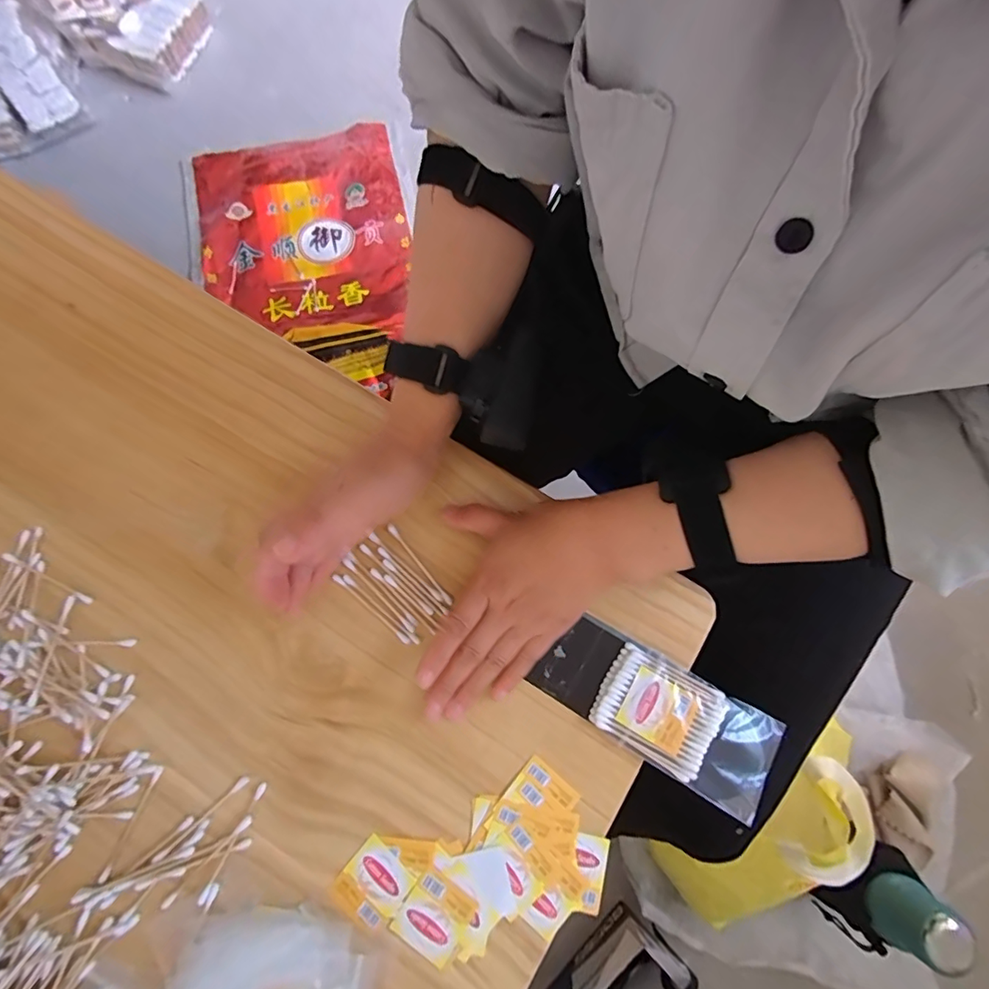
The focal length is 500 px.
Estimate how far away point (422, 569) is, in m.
0.350
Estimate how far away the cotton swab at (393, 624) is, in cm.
34.6
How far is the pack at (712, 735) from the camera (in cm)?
32.7
